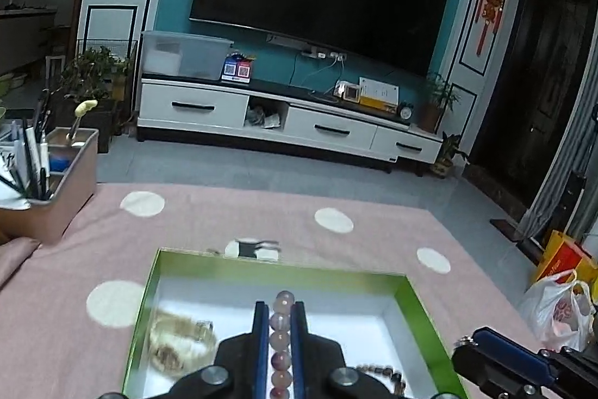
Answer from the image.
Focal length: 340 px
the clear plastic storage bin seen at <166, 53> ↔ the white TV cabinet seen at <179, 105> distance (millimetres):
299
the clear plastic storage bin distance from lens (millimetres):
1525
